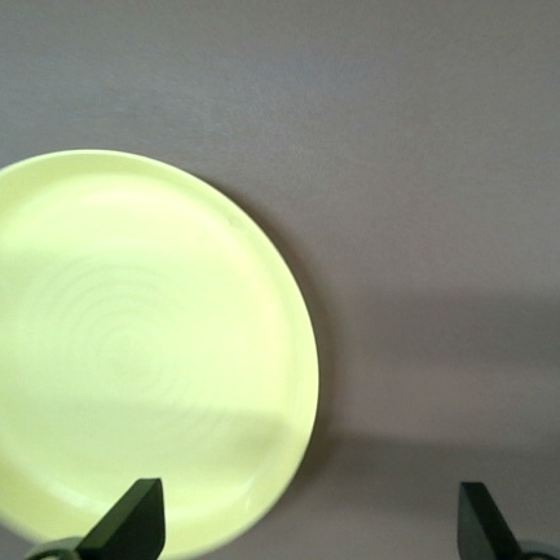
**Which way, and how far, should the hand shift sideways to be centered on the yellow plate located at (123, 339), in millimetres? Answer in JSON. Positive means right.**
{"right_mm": -91}

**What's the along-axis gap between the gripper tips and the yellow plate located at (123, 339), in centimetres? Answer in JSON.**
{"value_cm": 6.8}

